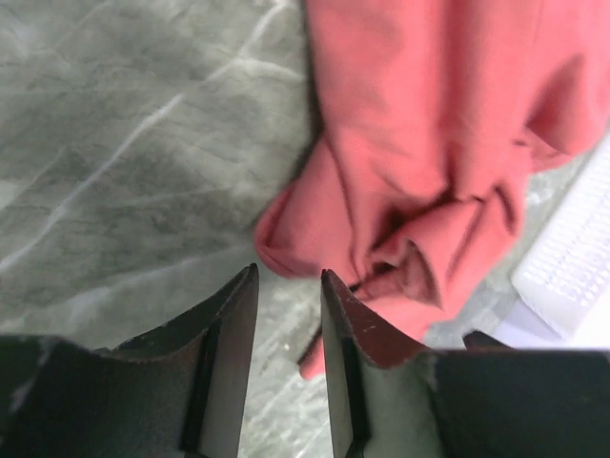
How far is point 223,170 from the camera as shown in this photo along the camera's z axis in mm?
132

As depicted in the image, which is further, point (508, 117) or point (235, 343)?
point (508, 117)

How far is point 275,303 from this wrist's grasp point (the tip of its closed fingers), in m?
0.044

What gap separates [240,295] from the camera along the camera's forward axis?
0.373 feet

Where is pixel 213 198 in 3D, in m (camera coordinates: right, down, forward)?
(-0.032, -0.012, 0.135)

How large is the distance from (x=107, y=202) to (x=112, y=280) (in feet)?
0.093

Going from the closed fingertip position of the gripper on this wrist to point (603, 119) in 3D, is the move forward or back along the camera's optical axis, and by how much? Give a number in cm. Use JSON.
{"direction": "forward", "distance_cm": 5.2}

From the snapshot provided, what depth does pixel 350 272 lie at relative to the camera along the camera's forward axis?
19.2cm

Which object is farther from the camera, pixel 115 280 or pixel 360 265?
pixel 360 265

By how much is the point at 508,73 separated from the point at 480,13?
0.074ft

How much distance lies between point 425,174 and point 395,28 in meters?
0.061

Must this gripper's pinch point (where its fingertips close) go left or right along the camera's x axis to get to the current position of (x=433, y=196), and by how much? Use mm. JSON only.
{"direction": "right", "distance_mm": 63}

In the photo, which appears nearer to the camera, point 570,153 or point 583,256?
point 570,153

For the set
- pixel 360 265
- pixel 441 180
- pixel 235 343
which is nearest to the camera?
pixel 235 343

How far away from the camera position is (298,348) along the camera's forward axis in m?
0.225

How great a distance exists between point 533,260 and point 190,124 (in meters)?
0.535

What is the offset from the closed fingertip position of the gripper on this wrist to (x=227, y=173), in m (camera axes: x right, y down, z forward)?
(-0.021, -0.038, -0.016)

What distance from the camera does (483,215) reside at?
0.160 meters

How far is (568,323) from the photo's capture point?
507mm

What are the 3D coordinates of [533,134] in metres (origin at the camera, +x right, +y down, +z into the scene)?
(0.136, -0.058, 0.219)

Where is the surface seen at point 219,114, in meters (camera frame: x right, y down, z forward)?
(-0.027, -0.038, 0.121)

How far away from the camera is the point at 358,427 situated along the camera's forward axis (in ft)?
0.206

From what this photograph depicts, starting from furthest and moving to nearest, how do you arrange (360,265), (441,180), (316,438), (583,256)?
(583,256)
(316,438)
(360,265)
(441,180)

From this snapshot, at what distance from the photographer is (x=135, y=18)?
0.093 m

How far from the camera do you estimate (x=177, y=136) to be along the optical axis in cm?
11.5

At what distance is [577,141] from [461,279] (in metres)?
0.110

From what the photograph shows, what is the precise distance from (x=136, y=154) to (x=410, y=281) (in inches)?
4.98
